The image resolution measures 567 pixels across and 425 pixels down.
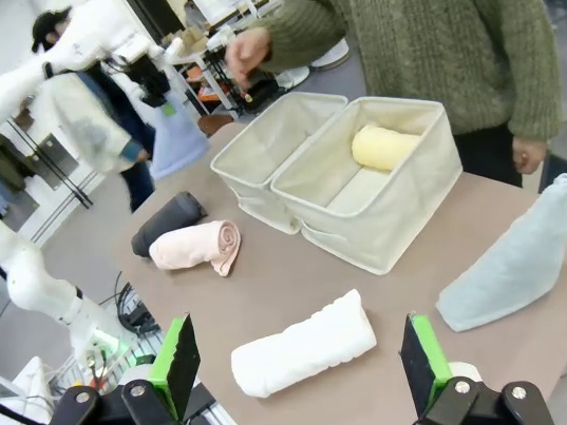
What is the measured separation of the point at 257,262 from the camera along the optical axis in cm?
77.0

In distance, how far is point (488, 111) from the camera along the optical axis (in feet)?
2.084

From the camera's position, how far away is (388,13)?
1.993 feet

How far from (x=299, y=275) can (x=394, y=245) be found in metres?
0.190

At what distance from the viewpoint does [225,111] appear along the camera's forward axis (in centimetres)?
367.7

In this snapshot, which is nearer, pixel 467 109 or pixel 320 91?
pixel 467 109

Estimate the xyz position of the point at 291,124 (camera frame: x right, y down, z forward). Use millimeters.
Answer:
(21, -219, 941)

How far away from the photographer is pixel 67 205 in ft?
12.840

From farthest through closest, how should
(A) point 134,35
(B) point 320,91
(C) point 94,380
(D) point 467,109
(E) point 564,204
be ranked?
1. (B) point 320,91
2. (C) point 94,380
3. (A) point 134,35
4. (D) point 467,109
5. (E) point 564,204

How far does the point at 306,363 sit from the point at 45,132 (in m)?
4.163

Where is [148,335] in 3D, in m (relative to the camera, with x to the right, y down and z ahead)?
(-0.376, 0.340, 0.982)

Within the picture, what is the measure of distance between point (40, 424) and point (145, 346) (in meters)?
0.431

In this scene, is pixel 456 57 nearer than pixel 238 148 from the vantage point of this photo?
Yes

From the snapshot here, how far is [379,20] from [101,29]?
1.873 feet

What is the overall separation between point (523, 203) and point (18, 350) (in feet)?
12.221

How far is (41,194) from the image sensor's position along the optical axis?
3.689m

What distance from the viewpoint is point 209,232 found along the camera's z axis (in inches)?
30.68

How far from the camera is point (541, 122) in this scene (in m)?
0.511

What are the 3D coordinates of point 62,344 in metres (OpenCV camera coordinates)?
(-1.659, 0.977, 2.426)

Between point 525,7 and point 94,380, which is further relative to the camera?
point 94,380

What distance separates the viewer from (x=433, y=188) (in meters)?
0.618

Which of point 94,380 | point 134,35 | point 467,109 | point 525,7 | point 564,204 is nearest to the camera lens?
point 564,204

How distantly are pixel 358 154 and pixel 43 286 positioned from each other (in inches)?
32.84
